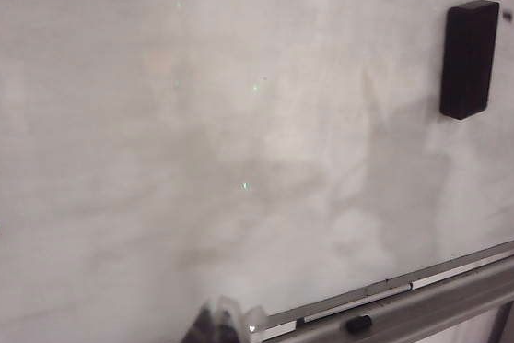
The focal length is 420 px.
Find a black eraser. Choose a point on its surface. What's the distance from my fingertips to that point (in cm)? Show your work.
Where the fingertips would meet: at (215, 318), depth ≈ 21.8 cm
Black eraser: at (468, 59), depth ≈ 45.0 cm
Ahead = object depth − fingertip depth = 45.0 − 21.8 = 23.2 cm
Right of the fingertips ≈ 25.2 cm
Down from the fingertips ≈ -18.9 cm
Straight-line distance = √(ahead² + right² + down²) = √(23.2² + 25.2² + (-18.9)²) = 39.1 cm
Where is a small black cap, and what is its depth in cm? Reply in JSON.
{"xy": [357, 323], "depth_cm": 54.6}
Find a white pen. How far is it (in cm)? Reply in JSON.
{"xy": [356, 303], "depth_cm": 56.6}
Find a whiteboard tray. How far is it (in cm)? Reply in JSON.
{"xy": [448, 297], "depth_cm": 62.0}
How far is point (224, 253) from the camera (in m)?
0.43
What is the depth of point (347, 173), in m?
0.47
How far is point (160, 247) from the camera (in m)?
0.40
